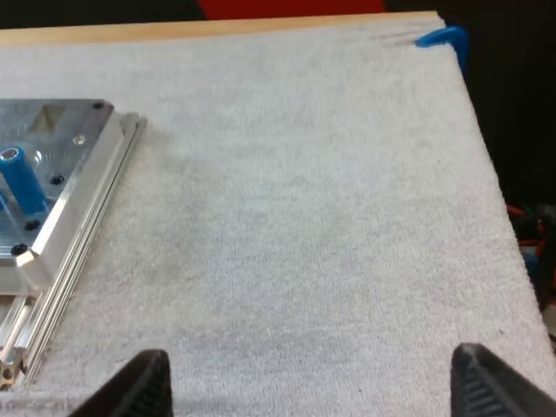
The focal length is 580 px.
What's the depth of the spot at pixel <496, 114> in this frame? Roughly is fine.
It's about 1095 millimetres away.
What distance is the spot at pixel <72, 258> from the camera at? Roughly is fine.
I'd estimate 428 millimetres.
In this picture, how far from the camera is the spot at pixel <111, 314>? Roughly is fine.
Its depth is about 407 millimetres.
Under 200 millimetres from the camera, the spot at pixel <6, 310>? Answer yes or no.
No.
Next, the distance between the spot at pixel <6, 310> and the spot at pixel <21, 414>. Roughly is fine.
Best guess: 85 millimetres.
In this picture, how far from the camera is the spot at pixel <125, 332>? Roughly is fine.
It's roughly 396 millimetres from the lens.
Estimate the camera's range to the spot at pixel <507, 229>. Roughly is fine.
That's 445 millimetres.
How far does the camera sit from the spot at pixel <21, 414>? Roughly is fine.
It's roughly 357 millimetres from the lens.
